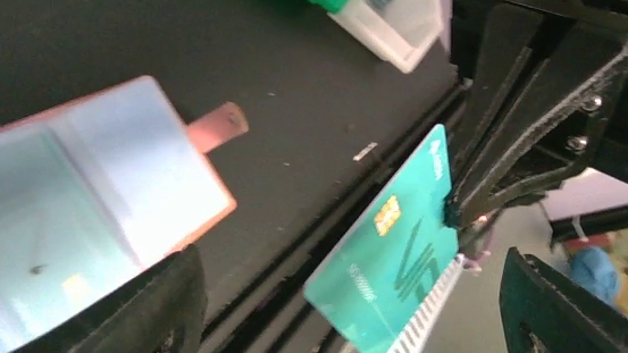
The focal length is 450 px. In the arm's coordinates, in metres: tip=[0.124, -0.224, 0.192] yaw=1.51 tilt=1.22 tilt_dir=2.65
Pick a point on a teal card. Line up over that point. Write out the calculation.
Teal card: pixel (370, 283)
Where the gripper would land: (309, 284)
Offset right in the image ≈ 0.027 m
Offset up in the image ≈ 0.006 m
Image right, in the arm's axes = (cos(yaw), sin(yaw)) = (cos(1.51), sin(1.51)) = (0.061, 0.998)
Image up, in the arm's axes = (-sin(yaw), cos(yaw)) = (-0.998, 0.061)
Move = offset right × image right + offset up × image up = 0.027 × (0.061, 0.998) + 0.006 × (-0.998, 0.061) = (-0.004, 0.027) m
Target = tip + move = (0.124, -0.224) + (-0.004, 0.027) = (0.120, -0.197) m
Length of the move = √((-0.004)² + 0.027²) = 0.027 m
Lined up before moving (within 0.02 m)? 0.027 ≥ 0.02, so no
